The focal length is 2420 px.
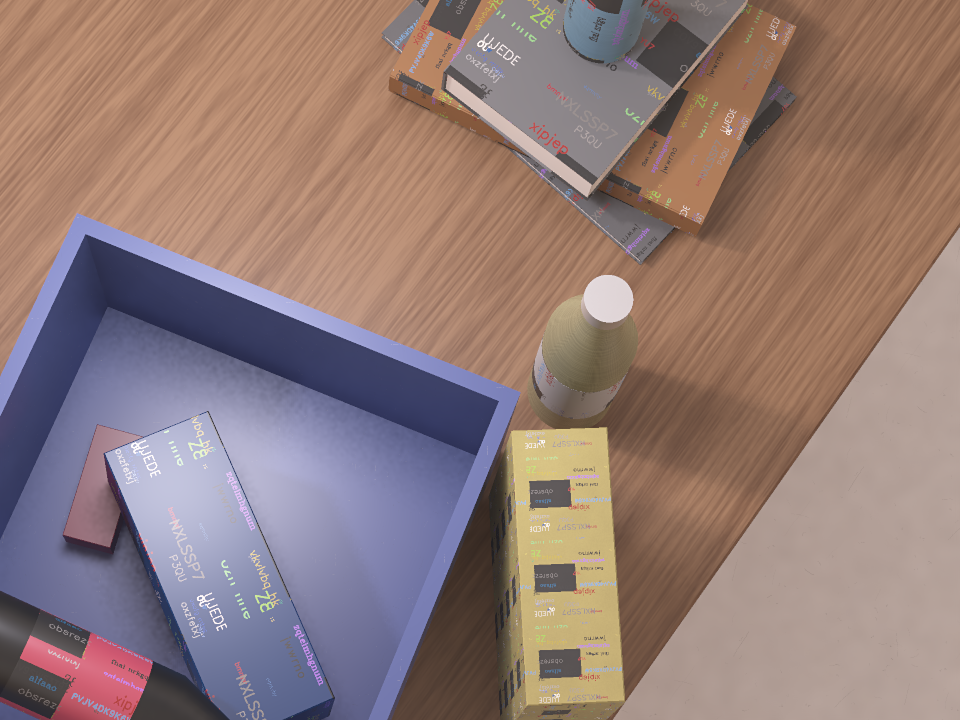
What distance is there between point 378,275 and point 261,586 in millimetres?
269

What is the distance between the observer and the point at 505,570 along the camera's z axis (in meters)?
1.543

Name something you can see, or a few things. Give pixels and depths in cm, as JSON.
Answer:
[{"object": "bottle", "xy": [584, 355], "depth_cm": 152.1}, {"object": "box", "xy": [216, 575], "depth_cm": 153.3}]

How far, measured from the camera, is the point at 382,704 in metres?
1.453

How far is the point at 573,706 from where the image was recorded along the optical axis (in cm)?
144.0

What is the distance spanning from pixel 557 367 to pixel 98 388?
332mm

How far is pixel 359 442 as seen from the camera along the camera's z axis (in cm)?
166.4

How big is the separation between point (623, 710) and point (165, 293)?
2.731 ft

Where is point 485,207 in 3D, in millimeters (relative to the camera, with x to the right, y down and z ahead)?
(4, -108, 1715)

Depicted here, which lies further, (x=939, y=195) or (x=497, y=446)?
(x=939, y=195)

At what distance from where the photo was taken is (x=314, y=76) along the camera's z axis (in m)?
1.732

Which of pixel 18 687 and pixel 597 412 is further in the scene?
pixel 597 412

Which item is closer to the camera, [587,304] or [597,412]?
[587,304]

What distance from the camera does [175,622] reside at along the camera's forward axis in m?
1.526

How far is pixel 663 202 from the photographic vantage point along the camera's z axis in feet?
5.526

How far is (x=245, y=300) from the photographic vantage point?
1.515m

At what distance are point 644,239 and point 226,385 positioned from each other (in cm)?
31.1

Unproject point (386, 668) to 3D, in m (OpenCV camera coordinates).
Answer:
(-0.063, 0.207, 1.626)
